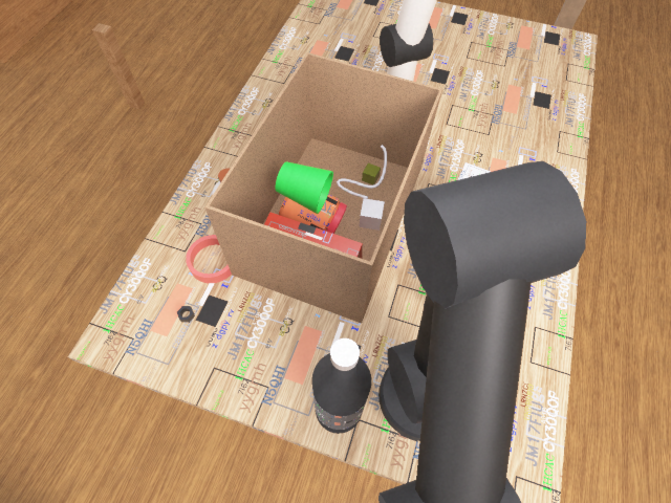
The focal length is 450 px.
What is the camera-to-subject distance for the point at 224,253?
77.7 centimetres

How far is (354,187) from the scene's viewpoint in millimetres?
958

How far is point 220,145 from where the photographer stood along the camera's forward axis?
1.015 m

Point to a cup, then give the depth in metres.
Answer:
(304, 184), 0.738 metres

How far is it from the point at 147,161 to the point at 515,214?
180.4 centimetres

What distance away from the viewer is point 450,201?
345 mm

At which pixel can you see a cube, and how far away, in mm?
(370, 174), 938 mm

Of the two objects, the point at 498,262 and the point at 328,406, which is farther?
the point at 328,406

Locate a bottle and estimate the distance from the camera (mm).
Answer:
[341,387], 527 mm

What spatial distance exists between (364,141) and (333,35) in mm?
430

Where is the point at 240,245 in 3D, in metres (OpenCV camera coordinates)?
(-0.153, -0.009, 0.727)

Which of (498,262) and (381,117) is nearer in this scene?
(498,262)

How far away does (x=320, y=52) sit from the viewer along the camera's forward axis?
3.870 ft

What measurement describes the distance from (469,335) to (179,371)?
0.558 m

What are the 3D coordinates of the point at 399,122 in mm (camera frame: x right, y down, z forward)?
(127, -255, 889)

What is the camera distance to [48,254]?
1.639m

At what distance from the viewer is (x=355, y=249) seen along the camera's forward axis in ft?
2.536

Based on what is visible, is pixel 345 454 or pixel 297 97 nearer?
pixel 345 454

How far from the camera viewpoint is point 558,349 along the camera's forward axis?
0.791m

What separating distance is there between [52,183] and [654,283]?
230.6 cm
